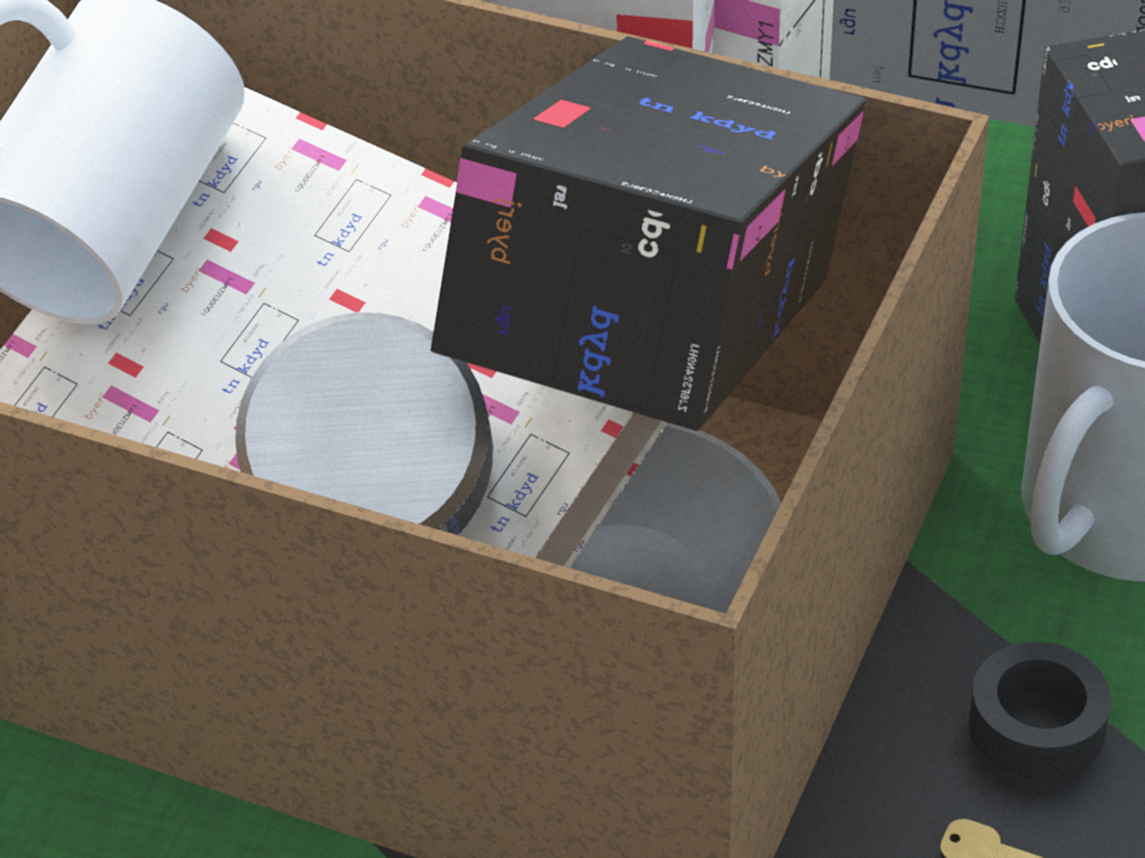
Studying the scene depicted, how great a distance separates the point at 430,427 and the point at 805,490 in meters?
0.137

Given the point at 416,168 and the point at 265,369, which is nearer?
the point at 265,369

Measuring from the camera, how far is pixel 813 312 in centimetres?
103.2

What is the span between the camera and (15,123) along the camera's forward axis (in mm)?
933

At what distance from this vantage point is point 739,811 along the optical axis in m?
0.845

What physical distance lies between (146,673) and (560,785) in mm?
157

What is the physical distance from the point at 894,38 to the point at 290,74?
1.847ft

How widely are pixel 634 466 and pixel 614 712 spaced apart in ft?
0.445

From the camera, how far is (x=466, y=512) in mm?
887

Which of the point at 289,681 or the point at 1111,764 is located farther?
the point at 1111,764

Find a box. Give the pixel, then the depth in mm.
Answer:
(645, 228), 802 mm

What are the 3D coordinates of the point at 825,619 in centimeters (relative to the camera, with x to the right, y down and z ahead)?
(8.6, 6.5, 89.8)

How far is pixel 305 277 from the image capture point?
3.177 feet

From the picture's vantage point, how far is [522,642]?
81.7 cm

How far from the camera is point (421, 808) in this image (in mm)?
903

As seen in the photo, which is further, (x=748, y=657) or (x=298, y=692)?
(x=298, y=692)

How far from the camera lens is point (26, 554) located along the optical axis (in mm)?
894

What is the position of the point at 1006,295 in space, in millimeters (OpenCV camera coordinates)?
(185, -57, 1127)
